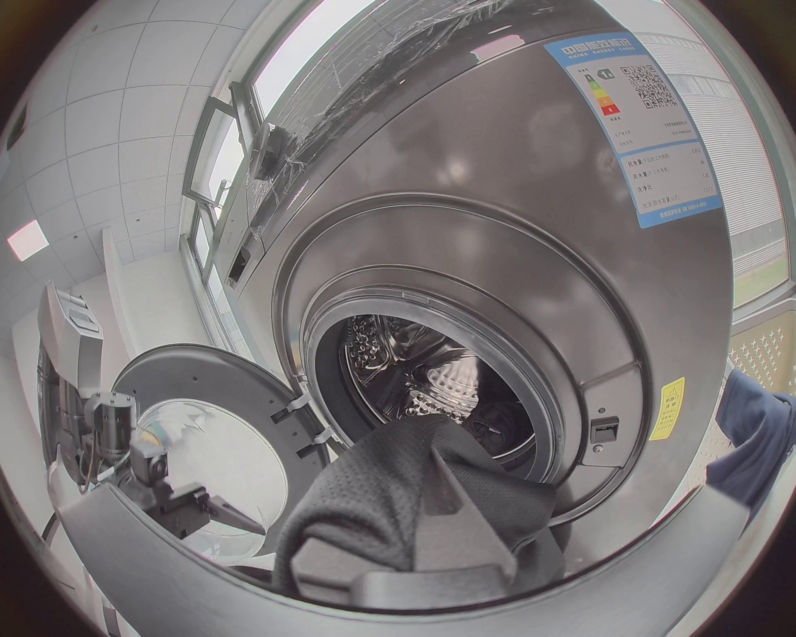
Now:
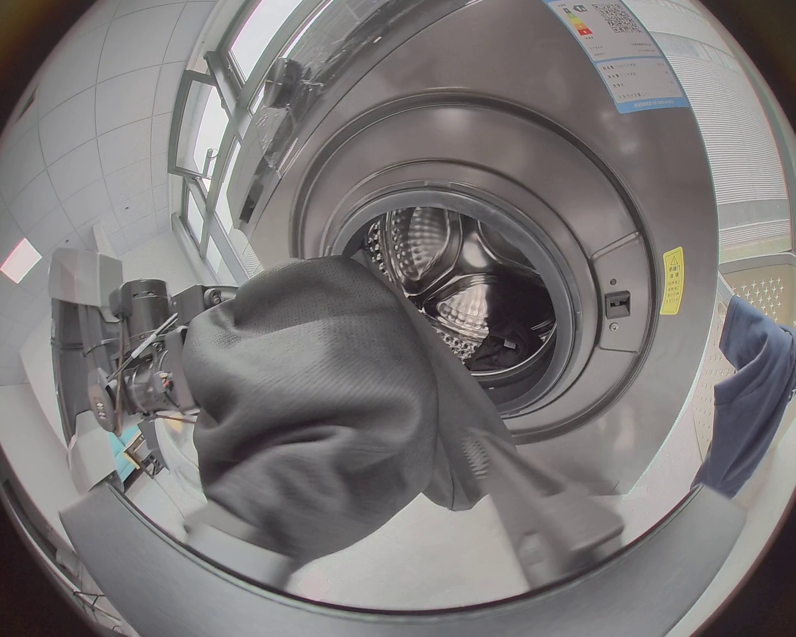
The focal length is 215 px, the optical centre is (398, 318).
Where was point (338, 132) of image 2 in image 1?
[317, 221]
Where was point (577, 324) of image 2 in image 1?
[557, 447]
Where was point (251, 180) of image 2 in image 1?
[239, 245]
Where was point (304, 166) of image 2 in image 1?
[286, 248]
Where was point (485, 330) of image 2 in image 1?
[474, 399]
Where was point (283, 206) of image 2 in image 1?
[267, 280]
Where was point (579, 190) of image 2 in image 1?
[574, 319]
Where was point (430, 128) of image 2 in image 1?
[411, 233]
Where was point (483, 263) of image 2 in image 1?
hidden
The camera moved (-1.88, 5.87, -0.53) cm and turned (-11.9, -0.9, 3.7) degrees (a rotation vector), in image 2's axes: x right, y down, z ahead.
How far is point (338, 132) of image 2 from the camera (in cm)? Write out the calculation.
In image 1: (317, 221)
Lens distortion: too large to triangulate
Depth ≈ 15.5 cm
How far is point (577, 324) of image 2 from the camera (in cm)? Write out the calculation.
In image 1: (557, 447)
Lens distortion: too large to triangulate
Depth ≈ 15.3 cm
